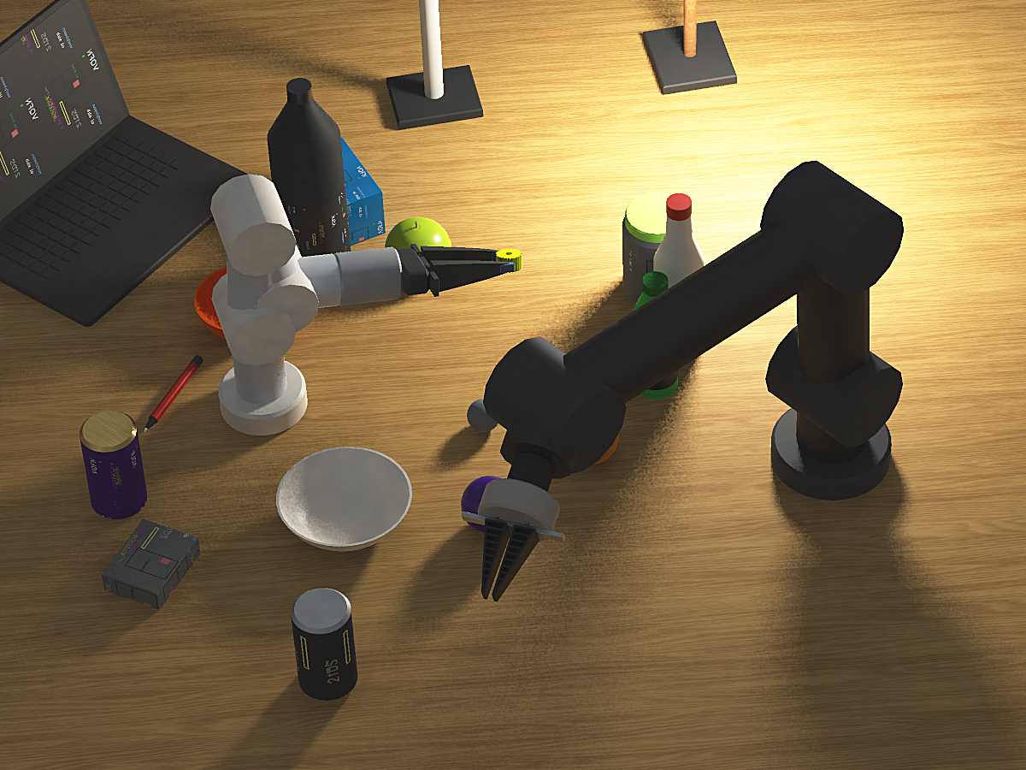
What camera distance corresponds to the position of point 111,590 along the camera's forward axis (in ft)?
13.243

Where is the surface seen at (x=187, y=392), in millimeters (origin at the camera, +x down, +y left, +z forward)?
(9, 392, 4263)

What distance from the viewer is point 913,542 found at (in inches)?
159.61

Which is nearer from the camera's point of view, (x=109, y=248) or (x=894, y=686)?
(x=894, y=686)

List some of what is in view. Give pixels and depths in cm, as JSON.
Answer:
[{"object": "bowl", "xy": [344, 498], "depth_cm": 412.6}, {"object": "bottle", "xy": [309, 173], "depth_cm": 421.7}]

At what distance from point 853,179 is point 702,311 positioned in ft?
2.356

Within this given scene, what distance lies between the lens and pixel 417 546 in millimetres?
4075

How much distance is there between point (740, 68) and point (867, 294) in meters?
0.793

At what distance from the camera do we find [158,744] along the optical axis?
12.733ft

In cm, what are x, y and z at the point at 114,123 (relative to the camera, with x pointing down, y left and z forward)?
(-33.9, 51.7, 459.2)

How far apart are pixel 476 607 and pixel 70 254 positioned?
779mm

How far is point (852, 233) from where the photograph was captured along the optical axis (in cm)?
380.2

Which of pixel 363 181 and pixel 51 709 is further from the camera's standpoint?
pixel 363 181

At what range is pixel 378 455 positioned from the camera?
13.516 feet

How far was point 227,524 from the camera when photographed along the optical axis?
4108 mm

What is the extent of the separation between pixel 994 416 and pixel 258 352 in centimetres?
87.4

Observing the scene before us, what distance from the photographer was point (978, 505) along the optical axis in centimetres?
409.2

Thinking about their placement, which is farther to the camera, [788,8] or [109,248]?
[788,8]
